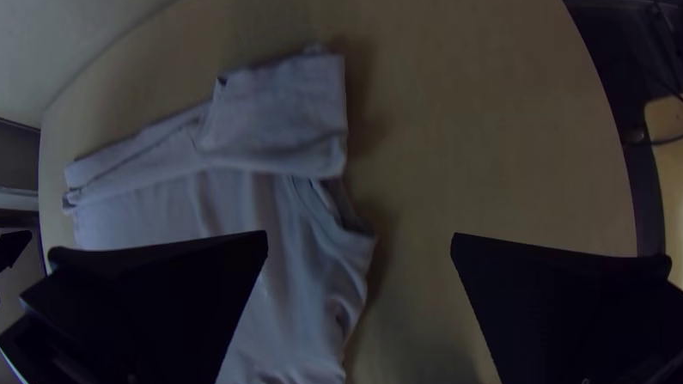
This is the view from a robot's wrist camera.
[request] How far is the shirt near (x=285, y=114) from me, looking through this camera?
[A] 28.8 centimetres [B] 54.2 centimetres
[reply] A
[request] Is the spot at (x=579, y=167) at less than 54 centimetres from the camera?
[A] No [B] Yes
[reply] B
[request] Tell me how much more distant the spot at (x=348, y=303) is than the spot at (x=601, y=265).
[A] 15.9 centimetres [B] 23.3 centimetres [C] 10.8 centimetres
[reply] B
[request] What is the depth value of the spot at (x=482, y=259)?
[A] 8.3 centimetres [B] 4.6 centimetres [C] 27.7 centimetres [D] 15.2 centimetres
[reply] A
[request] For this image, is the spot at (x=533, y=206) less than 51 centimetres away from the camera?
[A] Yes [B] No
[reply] A
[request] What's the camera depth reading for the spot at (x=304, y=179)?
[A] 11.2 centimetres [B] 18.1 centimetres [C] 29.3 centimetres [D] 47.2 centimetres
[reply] C
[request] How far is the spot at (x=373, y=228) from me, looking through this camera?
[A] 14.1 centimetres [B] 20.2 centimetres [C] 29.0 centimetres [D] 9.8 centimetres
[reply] C
